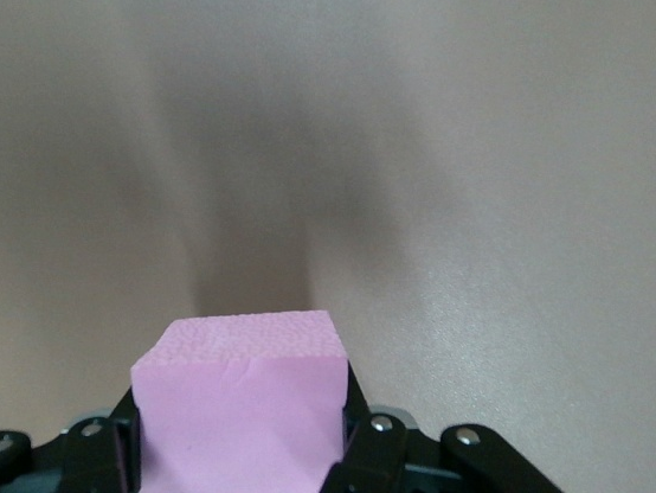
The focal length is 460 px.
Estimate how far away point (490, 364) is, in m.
0.226
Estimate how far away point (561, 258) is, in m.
0.220
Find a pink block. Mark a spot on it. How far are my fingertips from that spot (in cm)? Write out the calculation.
Where the fingertips would meet: pixel (249, 377), depth ~ 16.4 cm
Pink block: pixel (238, 392), depth ~ 11.9 cm
Ahead = object depth - fingertip depth = 11.9 - 16.4 = -4.5 cm
Right of the fingertips ~ 0.0 cm
Down from the fingertips ~ -1.2 cm
Distance = sqrt(ahead**2 + right**2 + down**2) = sqrt((-4.5)**2 + 0.0**2 + (-1.2)**2) = 4.7 cm
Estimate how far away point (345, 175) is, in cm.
24.0
